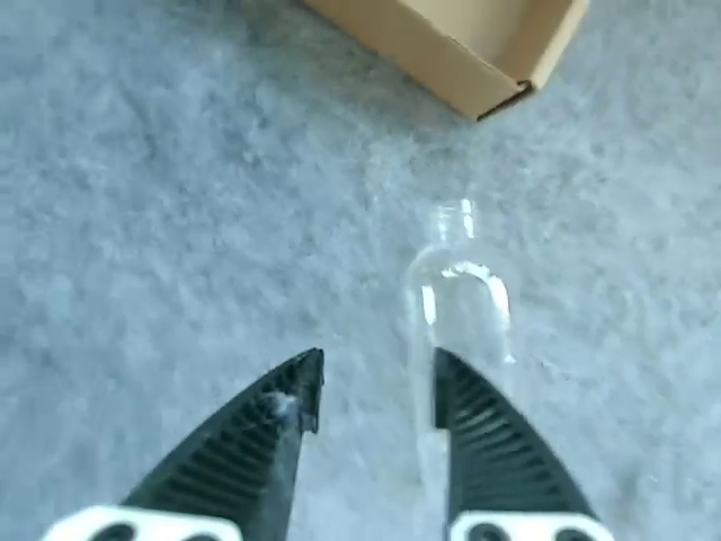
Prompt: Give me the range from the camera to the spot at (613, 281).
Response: Roughly 0.23 metres.

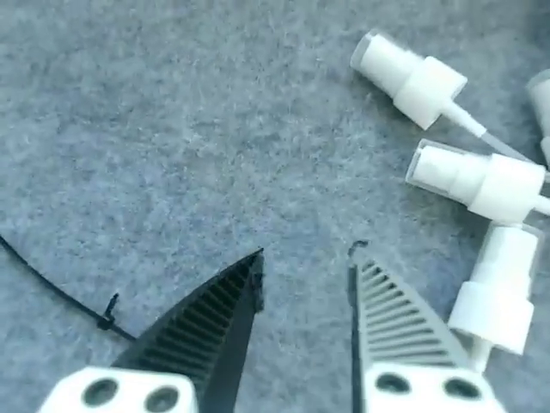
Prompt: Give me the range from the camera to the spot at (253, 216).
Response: Roughly 0.16 metres.

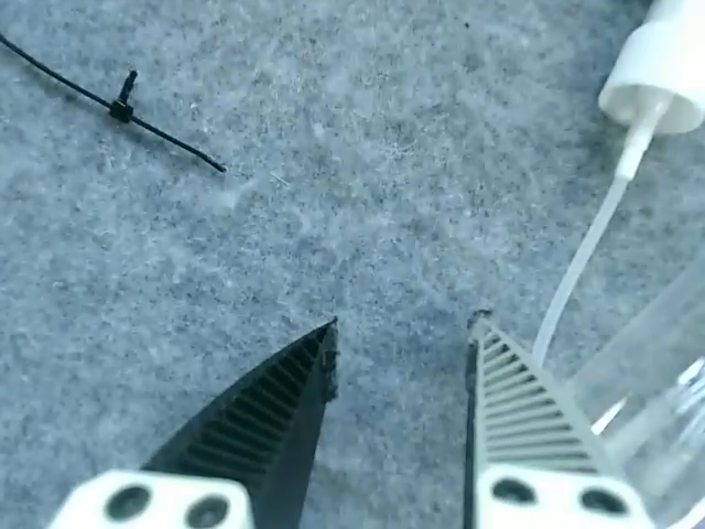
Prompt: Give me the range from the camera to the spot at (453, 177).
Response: Roughly 0.13 metres.

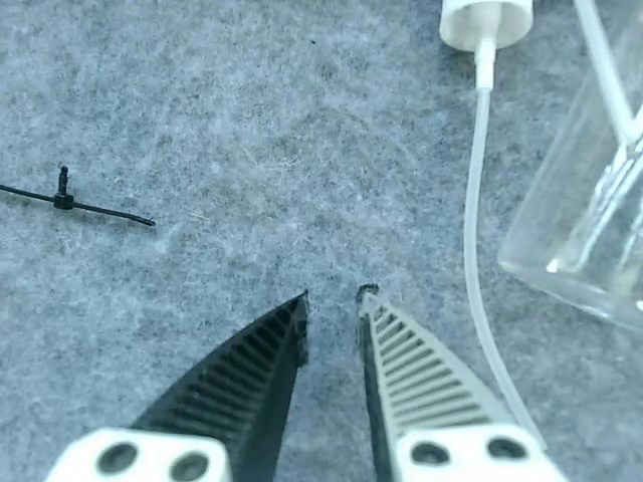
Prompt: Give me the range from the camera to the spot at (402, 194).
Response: Roughly 0.13 metres.

